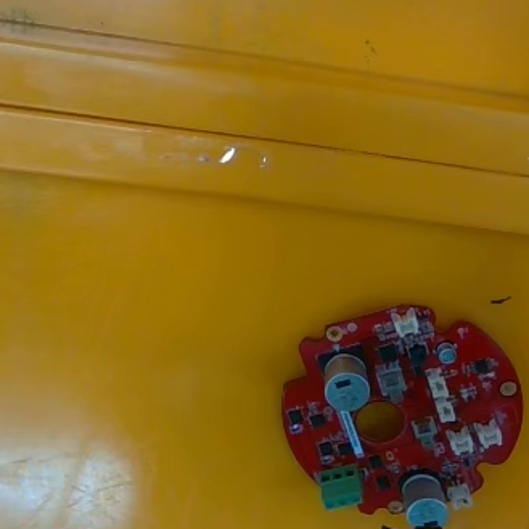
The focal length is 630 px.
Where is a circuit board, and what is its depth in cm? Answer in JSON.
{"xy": [451, 404], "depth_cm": 23.7}
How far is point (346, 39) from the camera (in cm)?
21.3
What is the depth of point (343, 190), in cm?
16.1
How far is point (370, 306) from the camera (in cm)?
24.3
